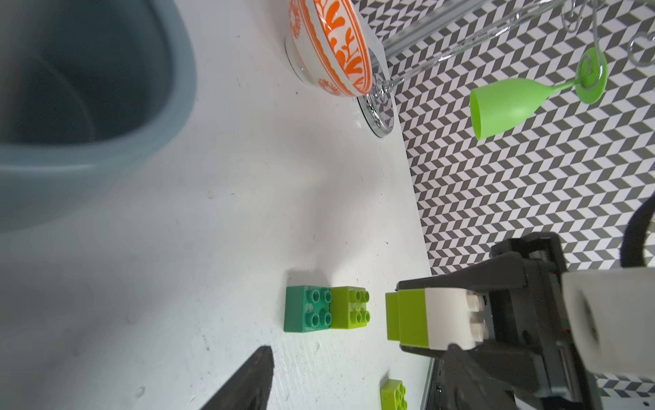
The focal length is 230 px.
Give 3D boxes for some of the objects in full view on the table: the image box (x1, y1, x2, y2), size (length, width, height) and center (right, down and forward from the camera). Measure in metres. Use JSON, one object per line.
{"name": "lime green toy block", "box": [284, 286, 332, 332], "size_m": [0.031, 0.030, 0.023], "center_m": [-0.017, 0.077, 0.181]}

